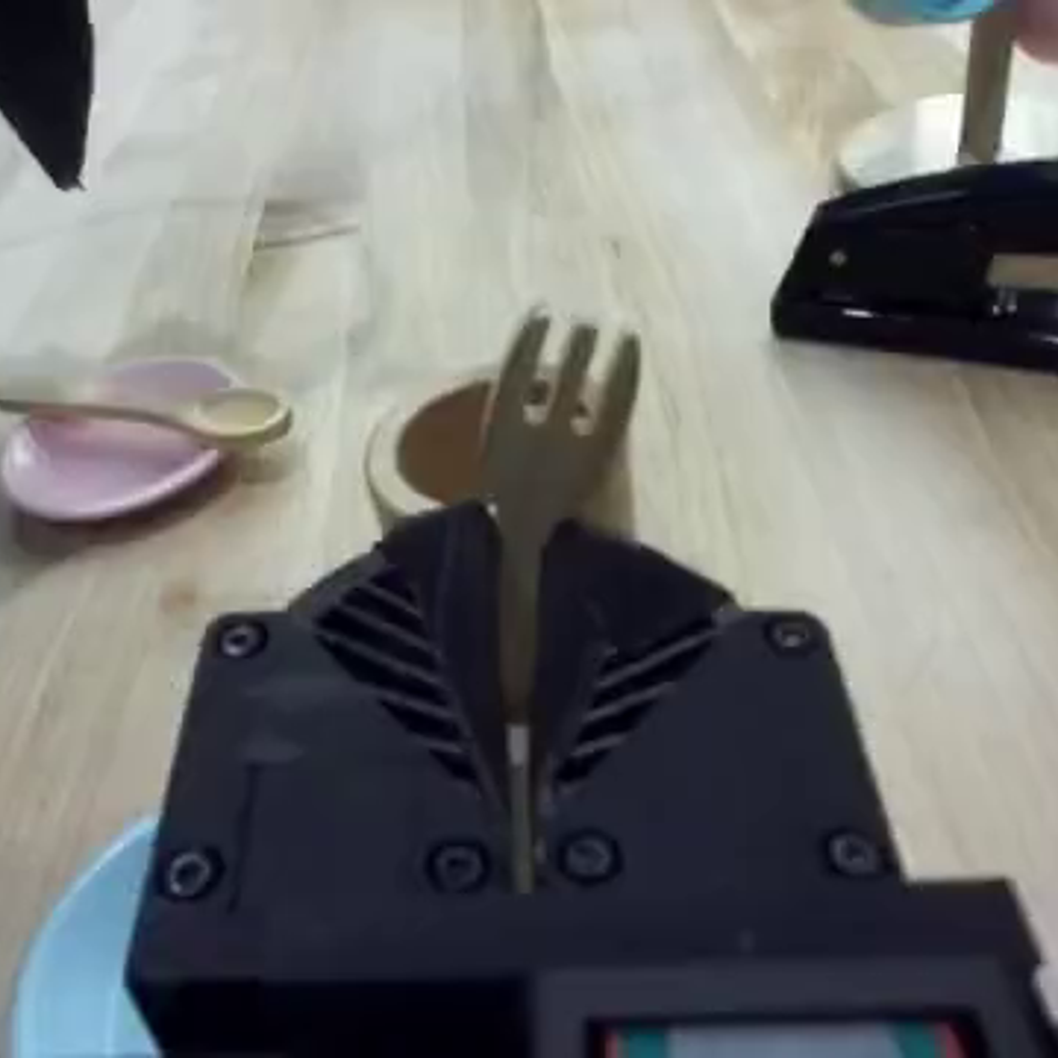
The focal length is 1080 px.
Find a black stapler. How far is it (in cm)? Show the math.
Position in the image: (1033, 265)
Endpoints: (1043, 163), (1043, 368)
Apparent span = 368 - 163 = 205 px
True span ~ 5.7 cm
Depth = focal length * true span / apparent span = 1080 * 5.7 / 205 = 30.0 cm
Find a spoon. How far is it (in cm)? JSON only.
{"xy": [236, 421], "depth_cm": 32.7}
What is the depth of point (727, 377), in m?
0.33
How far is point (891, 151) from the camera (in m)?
0.41
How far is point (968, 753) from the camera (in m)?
0.23
